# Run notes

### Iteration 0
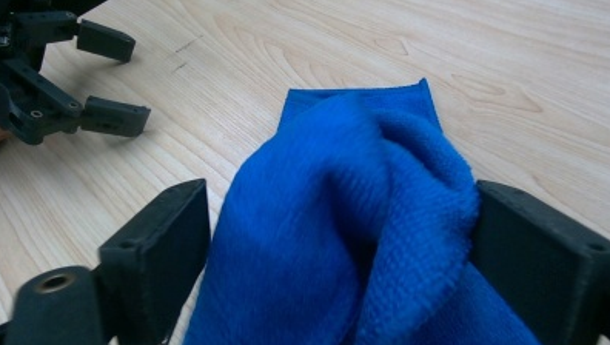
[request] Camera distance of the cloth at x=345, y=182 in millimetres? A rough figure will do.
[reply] Approximately 95mm.

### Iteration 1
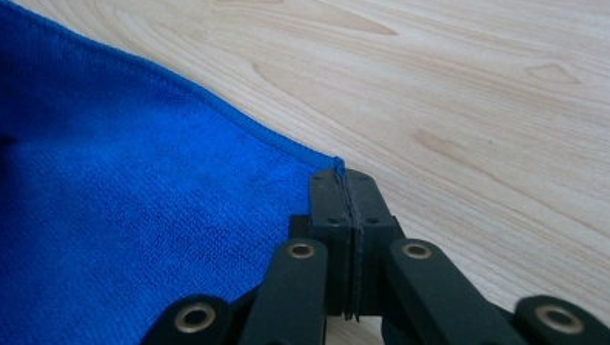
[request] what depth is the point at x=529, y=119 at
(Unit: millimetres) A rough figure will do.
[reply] The point at x=529, y=119 sits about 138mm away.
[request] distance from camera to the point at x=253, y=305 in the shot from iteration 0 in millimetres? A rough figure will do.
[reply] Looks like 93mm.

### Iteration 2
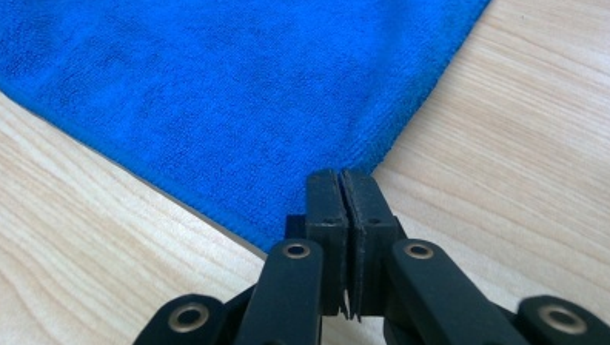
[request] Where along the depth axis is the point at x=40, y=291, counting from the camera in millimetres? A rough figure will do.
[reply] It's 116mm away.
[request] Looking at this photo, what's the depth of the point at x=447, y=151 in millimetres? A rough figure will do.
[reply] Approximately 134mm.
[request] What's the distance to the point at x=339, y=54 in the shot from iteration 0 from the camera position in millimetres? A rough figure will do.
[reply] Roughly 265mm from the viewpoint.
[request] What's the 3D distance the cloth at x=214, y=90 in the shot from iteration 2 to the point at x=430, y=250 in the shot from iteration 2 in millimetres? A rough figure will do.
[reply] 120mm or so.

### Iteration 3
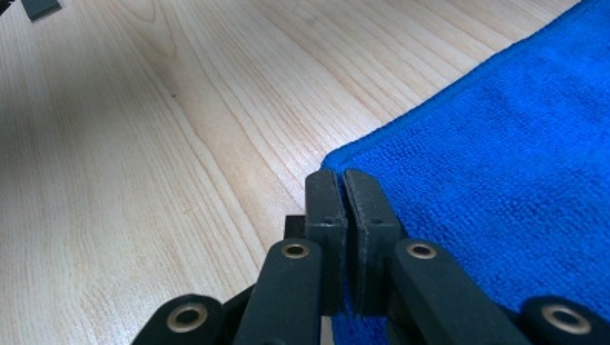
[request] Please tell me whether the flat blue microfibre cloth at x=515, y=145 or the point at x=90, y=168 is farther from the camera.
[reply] The point at x=90, y=168 is the farther one.
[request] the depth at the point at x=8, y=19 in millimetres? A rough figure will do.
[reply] 226mm or so.
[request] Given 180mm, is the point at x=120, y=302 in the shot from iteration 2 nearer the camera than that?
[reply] yes

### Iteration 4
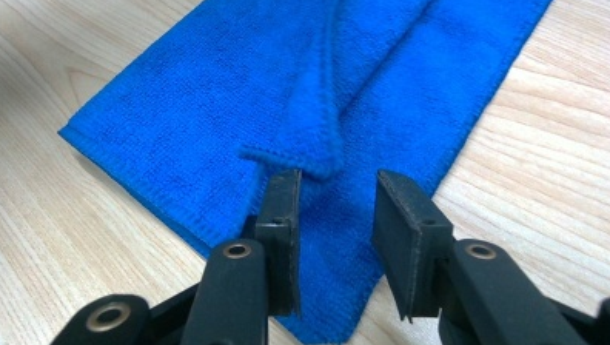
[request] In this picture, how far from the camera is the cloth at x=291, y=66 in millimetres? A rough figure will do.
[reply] The camera is 159mm from the cloth at x=291, y=66.
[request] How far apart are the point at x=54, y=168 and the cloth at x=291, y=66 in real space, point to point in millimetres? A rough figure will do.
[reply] About 122mm, straight-line.
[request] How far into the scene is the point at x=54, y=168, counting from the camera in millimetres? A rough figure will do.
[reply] Somewhere near 159mm.

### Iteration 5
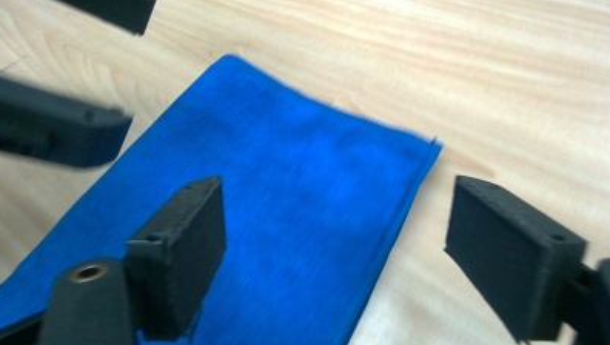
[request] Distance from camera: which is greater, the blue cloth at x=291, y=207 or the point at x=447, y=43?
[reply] The point at x=447, y=43 is deeper.
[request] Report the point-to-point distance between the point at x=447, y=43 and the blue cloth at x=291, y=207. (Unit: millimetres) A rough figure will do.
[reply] About 156mm apart.
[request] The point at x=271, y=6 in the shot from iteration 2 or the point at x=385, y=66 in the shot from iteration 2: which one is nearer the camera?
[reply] Looks like the point at x=385, y=66 in the shot from iteration 2.
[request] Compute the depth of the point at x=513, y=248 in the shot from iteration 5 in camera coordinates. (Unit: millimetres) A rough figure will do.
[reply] Estimated at 67mm.
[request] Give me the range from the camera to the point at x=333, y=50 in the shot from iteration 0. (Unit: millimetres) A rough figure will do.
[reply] Estimated at 269mm.
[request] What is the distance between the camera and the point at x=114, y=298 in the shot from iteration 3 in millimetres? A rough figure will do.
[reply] Roughly 122mm from the viewpoint.
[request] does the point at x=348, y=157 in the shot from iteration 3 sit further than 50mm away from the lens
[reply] yes
